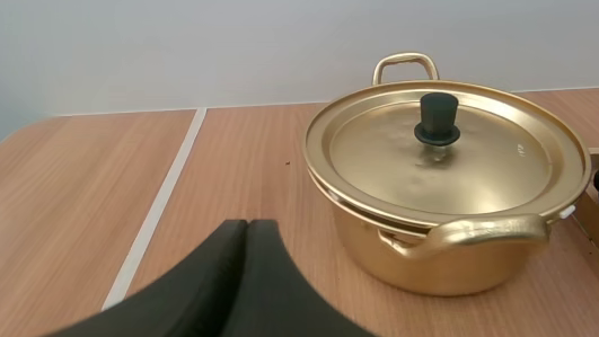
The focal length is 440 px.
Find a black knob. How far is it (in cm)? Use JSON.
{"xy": [438, 118], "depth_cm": 26.2}
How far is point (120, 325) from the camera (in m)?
0.06
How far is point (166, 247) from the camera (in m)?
0.32
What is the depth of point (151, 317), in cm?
6.6
